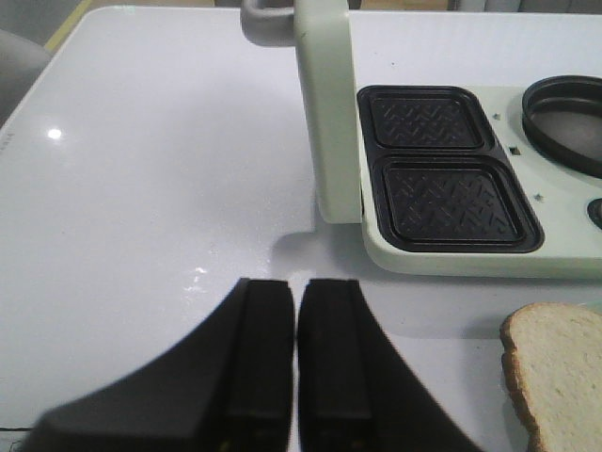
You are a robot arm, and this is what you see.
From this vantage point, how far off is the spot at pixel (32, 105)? 0.60 meters
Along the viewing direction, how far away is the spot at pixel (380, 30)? 0.78 meters
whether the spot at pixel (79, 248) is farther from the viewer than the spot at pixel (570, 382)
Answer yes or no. yes
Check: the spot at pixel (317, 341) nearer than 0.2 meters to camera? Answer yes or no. yes
